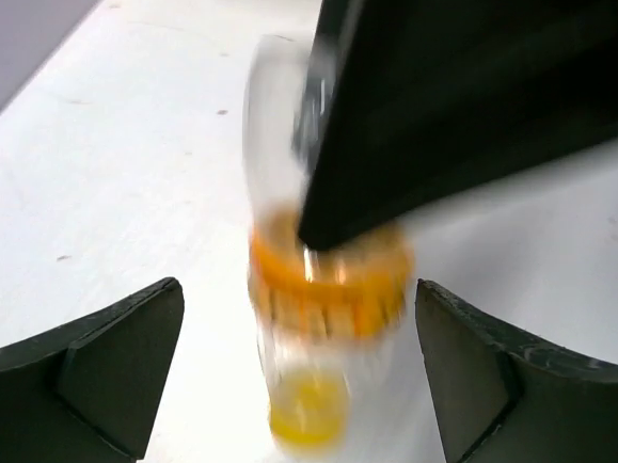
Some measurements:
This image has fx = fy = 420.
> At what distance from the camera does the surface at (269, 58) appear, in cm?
44.2 cm.
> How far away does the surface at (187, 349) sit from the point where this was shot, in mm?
349 mm.
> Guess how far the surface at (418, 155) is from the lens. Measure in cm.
9.2 cm.
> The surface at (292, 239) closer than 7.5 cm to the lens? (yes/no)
No.
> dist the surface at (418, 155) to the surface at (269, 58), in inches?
15.4 in.
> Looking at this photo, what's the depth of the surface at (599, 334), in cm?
33.1 cm.
